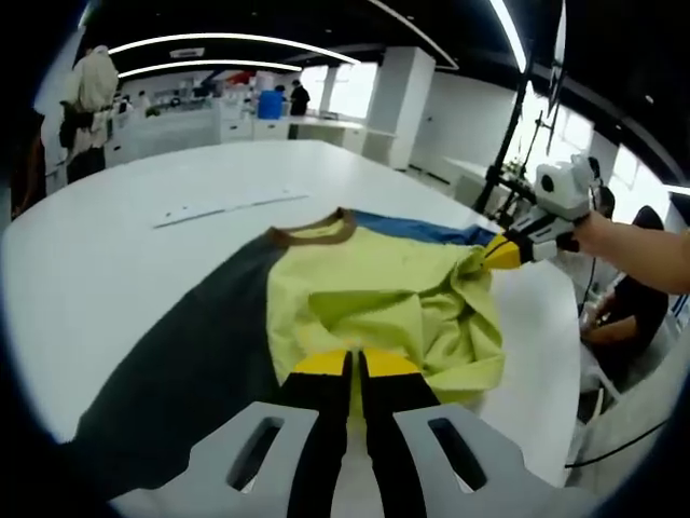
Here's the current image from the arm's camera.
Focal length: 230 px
Query: From this vantage point, how far off is the brown collar near (313, 229)?
Options: 12.7 inches | 30.2 inches | 19.6 inches
Result: 12.7 inches
Query: How far from the camera would you say pixel (487, 83) is?
Options: 34.7 inches | 198.2 inches | 62.1 inches | 110.9 inches
Result: 110.9 inches
Query: Tell which is farther away: the thin pale marked strip near (226, 205) or pixel (235, 161).
Options: the thin pale marked strip near (226, 205) | pixel (235, 161)
Result: pixel (235, 161)
Query: Along the viewing direction, how far away is pixel (433, 332)?
Options: 3.7 inches | 7.7 inches | 11.2 inches | 5.3 inches
Result: 7.7 inches
